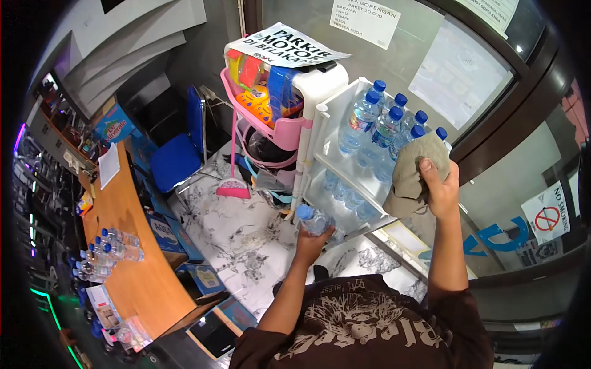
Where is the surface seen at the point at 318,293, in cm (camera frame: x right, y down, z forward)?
(4.2, 31.9, 50.1)

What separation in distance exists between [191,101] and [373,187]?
117.6 centimetres

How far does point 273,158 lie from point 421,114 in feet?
2.051

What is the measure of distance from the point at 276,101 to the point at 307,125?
10.2 cm

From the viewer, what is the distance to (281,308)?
381mm

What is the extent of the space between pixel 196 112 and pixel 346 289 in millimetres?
1178

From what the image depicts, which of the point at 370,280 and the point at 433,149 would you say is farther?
the point at 370,280

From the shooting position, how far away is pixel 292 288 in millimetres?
402

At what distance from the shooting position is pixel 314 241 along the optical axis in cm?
43.8

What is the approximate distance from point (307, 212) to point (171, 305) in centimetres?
72.2

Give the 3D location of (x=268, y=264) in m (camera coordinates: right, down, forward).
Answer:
(-0.278, 0.621, 1.398)

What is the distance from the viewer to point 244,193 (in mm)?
1593

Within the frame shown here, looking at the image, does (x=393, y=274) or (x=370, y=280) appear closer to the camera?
(x=370, y=280)

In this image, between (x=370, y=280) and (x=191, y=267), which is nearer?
(x=370, y=280)

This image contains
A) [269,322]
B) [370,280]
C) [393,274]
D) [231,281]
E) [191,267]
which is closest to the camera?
[269,322]

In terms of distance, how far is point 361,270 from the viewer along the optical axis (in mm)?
1445

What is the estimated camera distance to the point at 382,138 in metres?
0.425

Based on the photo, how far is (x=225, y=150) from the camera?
1.800 metres

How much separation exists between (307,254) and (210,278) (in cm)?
109.4

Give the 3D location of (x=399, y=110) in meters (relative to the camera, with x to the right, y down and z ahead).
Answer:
(0.215, -0.170, 0.368)

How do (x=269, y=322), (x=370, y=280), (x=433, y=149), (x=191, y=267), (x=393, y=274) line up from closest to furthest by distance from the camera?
(x=433, y=149) < (x=269, y=322) < (x=370, y=280) < (x=191, y=267) < (x=393, y=274)

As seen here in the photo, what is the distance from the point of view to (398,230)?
116.3 cm

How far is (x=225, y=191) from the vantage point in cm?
153.0
